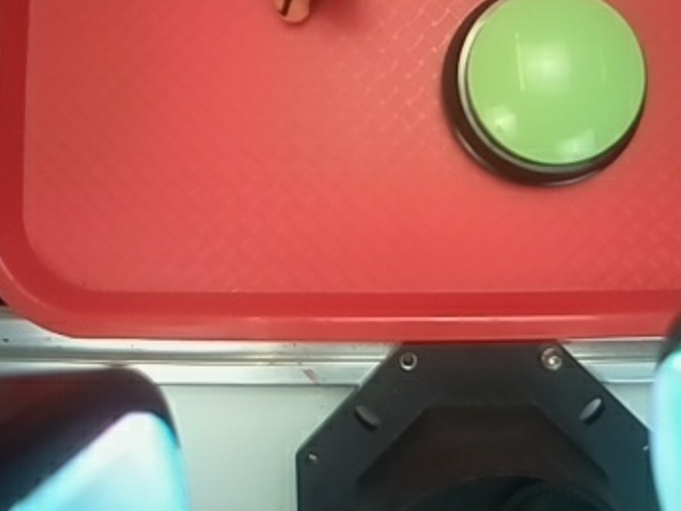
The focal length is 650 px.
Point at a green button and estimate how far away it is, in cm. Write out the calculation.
Position in the image: (550, 65)
Edges: (465, 49), (641, 108)
Span in pixels = √((641 − 465)² + (108 − 49)²) = 186 px
True span ≈ 7.3 cm
Depth = focal length × true span ÷ span in pixels = 650 × 7.3 ÷ 186 = 25.5 cm
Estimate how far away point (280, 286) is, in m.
0.276
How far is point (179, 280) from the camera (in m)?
0.275
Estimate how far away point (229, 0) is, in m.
0.282
